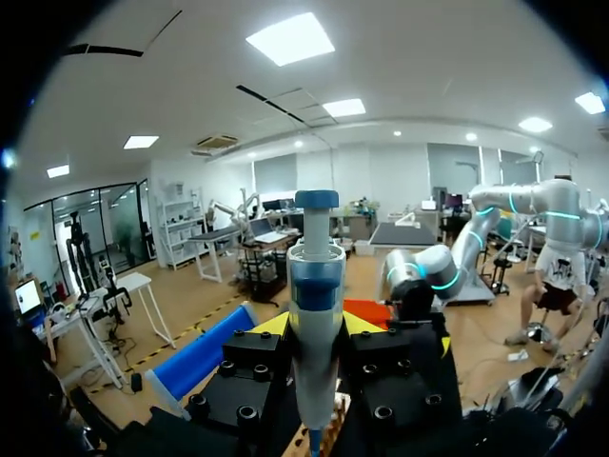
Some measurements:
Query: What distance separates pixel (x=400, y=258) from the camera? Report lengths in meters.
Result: Close to 0.5 m.
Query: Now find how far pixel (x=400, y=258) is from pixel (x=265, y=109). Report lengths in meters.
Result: I'd say 3.0 m.
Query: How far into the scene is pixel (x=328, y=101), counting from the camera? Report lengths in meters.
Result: That's 2.5 m.
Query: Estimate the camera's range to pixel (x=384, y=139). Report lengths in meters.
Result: It's 4.4 m away.
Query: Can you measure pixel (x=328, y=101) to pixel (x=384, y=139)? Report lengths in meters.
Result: The distance is about 2.5 m.
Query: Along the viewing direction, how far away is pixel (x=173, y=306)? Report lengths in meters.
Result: I'd estimate 2.2 m.
